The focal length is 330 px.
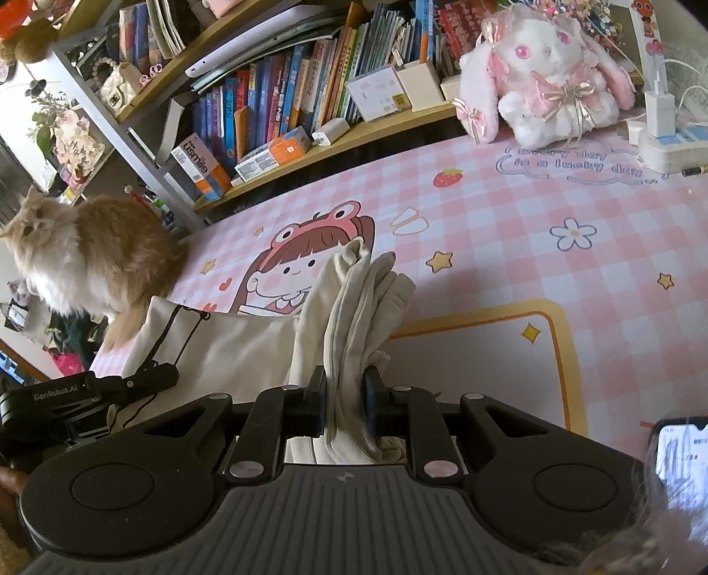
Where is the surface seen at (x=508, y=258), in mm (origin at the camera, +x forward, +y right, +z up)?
(251, 138, 30)

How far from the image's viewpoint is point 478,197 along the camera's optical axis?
31.6 centimetres

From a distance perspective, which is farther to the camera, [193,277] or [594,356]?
[193,277]

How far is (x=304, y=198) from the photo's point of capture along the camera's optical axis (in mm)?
512

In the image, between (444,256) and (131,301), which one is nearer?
(444,256)

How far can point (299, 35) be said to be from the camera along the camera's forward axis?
14.81 inches

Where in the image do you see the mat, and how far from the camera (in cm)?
(509, 230), 26.8 cm

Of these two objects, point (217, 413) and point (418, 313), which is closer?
point (217, 413)

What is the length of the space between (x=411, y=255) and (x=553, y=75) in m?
0.27

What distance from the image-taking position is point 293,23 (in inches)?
13.27

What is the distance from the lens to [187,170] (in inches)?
23.06

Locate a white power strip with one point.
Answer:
[664, 146]

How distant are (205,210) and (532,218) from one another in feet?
2.11

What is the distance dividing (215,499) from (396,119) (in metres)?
0.53

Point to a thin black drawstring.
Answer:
(191, 335)

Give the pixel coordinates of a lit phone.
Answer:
(682,456)

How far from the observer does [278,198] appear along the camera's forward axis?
565 mm

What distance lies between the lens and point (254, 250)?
47.9 cm

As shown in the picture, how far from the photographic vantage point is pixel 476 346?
218 millimetres

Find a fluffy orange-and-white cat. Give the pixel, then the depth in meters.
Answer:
(84, 257), 0.476 meters

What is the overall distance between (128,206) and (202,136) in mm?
212

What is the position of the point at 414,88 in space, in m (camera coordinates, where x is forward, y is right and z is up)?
(0.416, 0.107, 0.307)
